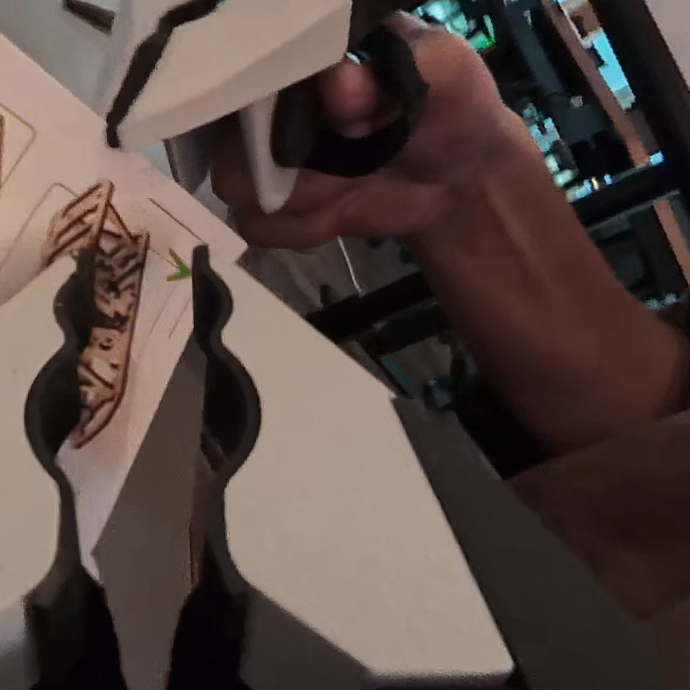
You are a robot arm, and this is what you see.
point (132,233)/point (300,217) farther from lens - Point (300,217).
point (300,217)–point (480,194) distance - 3.6 inches.
point (480,194) depth (from camera) - 12.5 inches.
estimated depth of point (191,565) - 8.2 inches.
nearer to lens (point (80,298) / point (184,470)) - Point (80,298).
